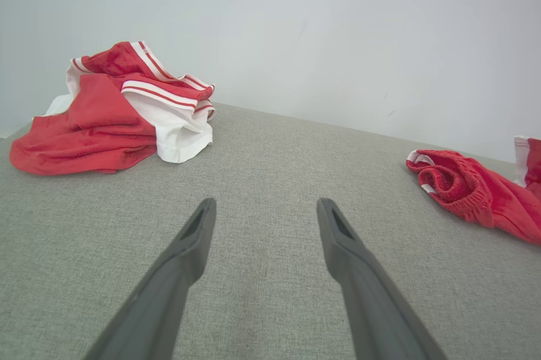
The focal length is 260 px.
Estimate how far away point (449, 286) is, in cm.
21.7
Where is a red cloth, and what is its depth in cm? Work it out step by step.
Location: (96, 138)
Opposite edges: (31, 172), (131, 105)
Span in the image = sqrt((131 - 31)^2 + (172 - 105)^2) = 120 px
Real span ≈ 11.0 cm
Distance = focal length * real span / span in the image = 260 * 11.0 / 120 = 23.8 cm
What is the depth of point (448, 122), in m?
0.63
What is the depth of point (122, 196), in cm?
23.1
